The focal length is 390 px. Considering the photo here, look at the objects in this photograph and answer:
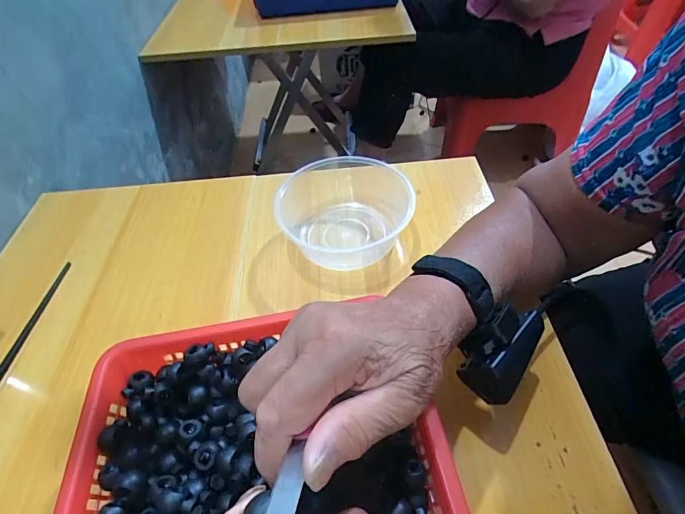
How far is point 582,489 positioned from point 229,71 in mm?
1512

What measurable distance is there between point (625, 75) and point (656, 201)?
1.26m

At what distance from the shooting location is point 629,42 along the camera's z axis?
1.61 metres

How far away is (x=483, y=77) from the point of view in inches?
37.45

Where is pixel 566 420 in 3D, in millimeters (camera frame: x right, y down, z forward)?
(173, 126, 296)

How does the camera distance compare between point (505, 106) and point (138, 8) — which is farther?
point (505, 106)

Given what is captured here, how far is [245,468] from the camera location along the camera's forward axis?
0.25 m

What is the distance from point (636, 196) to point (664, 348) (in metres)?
0.11

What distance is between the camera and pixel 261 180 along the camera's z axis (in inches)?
20.30

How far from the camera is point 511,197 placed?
35.4 cm

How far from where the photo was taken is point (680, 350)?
257 millimetres

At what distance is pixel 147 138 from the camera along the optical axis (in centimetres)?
82.9

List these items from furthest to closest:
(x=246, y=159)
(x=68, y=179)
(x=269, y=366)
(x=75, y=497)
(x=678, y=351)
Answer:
(x=246, y=159) > (x=68, y=179) > (x=678, y=351) > (x=75, y=497) > (x=269, y=366)

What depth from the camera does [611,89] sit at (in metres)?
1.18

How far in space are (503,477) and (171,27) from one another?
1085mm

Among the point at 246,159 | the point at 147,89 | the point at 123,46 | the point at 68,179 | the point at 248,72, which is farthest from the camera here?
the point at 248,72

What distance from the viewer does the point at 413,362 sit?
0.19 meters

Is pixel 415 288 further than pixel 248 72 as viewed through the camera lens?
No

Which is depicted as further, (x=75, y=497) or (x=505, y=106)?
(x=505, y=106)

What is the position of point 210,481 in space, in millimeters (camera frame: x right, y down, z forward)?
(-82, 139, 238)

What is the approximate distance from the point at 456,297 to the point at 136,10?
857 millimetres

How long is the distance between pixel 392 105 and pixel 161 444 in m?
0.95

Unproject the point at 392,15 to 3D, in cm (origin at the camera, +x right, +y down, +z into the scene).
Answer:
(12.6, -60.3, 96.3)
